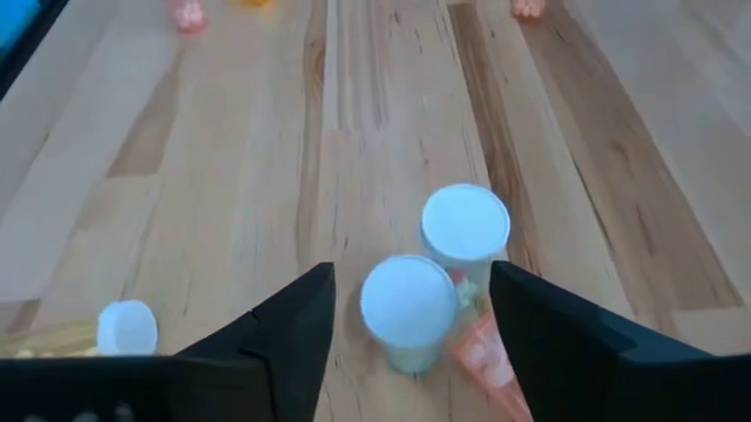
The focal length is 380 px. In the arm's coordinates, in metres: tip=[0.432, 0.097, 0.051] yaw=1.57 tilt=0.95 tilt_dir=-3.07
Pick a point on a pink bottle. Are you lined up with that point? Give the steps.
Pink bottle: at (487, 353)
Where the gripper would land if lowered vertically: (419, 275)
Offset right in the picture ≈ 0.025 m
Offset up in the picture ≈ -0.009 m
Picture right, in the arm's axes = (cos(yaw), sin(yaw)) = (cos(1.57), sin(1.57)) = (0.001, 1.000)
Picture up, in the arm's axes = (-sin(yaw), cos(yaw)) = (-1.000, 0.001)
Move = offset right × picture right + offset up × picture up = 0.025 × (0.001, 1.000) + (-0.009) × (-1.000, 0.001) = (0.009, 0.025) m
Target = tip + move = (0.432, 0.097) + (0.009, 0.025) = (0.441, 0.122) m
Distance to move = √(0.009² + 0.025²) = 0.027 m
Lined up (within 0.02 m)? 0.027 ≥ 0.02, so no
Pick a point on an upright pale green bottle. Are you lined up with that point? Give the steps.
Upright pale green bottle: at (410, 307)
Where the gripper would land if lowered vertically: (419, 275)
Offset right in the picture ≈ -0.002 m
Offset up in the picture ≈ -0.010 m
Picture right, in the arm's axes = (cos(yaw), sin(yaw)) = (cos(1.57), sin(1.57)) = (0.001, 1.000)
Picture up, in the arm's axes = (-sin(yaw), cos(yaw)) = (-1.000, 0.001)
Move = offset right × picture right + offset up × picture up = -0.002 × (0.001, 1.000) + (-0.010) × (-1.000, 0.001) = (0.010, -0.002) m
Target = tip + move = (0.432, 0.097) + (0.010, -0.002) = (0.442, 0.095) m
Distance to move = √(0.010² + (-0.002)²) = 0.010 m
Lined up (within 0.02 m)? 0.010 < 0.02, so yes
